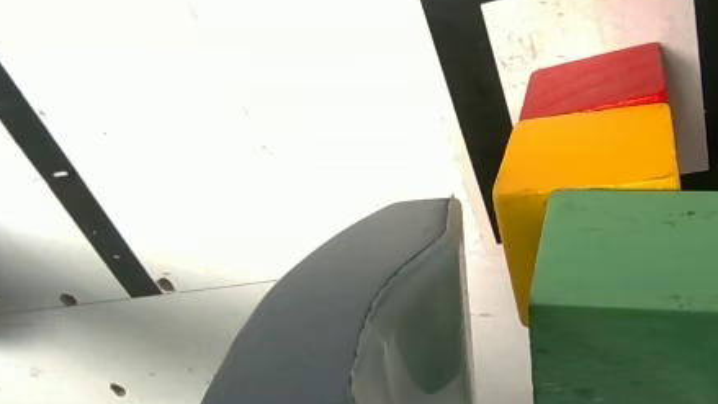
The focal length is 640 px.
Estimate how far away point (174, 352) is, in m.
0.332
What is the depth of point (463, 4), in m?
0.197
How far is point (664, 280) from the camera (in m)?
0.108
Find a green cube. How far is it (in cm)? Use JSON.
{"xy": [655, 321], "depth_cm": 10.5}
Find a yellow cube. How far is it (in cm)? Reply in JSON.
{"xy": [583, 157], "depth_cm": 15.0}
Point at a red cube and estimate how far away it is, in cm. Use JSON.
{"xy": [601, 79], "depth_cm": 18.3}
